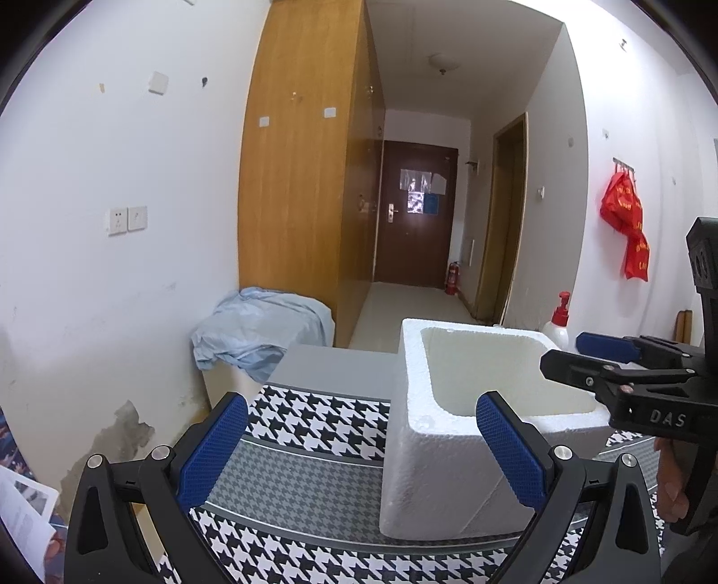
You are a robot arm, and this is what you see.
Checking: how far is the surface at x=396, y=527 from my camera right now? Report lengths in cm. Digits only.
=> 18.4
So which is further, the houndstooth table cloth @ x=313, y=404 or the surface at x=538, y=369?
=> houndstooth table cloth @ x=313, y=404
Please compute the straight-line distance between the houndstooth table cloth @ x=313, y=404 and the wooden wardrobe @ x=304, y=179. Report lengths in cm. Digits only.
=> 119.2
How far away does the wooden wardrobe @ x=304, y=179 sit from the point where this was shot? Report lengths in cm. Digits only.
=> 125.3
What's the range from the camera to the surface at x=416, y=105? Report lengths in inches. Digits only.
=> 113.5
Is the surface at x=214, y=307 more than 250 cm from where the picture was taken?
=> no
